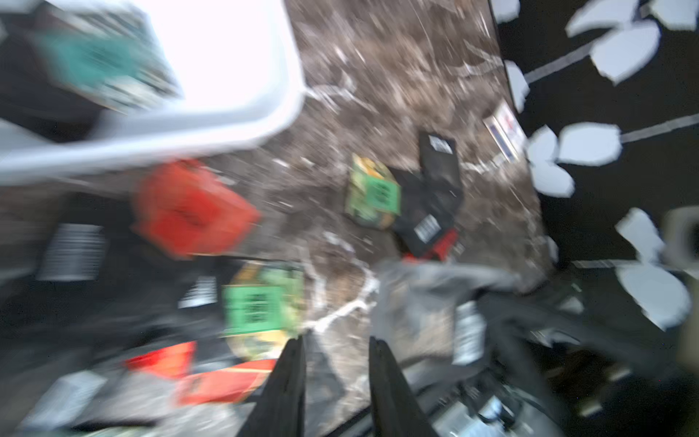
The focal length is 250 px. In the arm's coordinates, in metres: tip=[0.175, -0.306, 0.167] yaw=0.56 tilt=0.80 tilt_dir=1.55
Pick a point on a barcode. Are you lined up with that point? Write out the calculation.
Barcode: at (74, 255)
Spot straight below the gripper: (265, 299)
Error right in the image ~ -0.126 m
Error up in the image ~ 0.035 m
Image right, in the arm's axes = (cos(yaw), sin(yaw)) = (cos(0.56), sin(0.56)) = (0.847, 0.531)
Image up, in the arm's axes = (-sin(yaw), cos(yaw)) = (-0.531, 0.847)
Move = error right * image right + error up * image up = -0.126 * (0.847, 0.531) + 0.035 * (-0.531, 0.847) = (-0.125, -0.037) m
New position = tip + move = (0.175, -0.306) + (-0.125, -0.037) = (0.050, -0.343) m
Length of the move = sqrt((-0.125)**2 + (-0.037)**2) = 0.130 m
Lined up (within 0.02 m)? 0.130 >= 0.02, so no
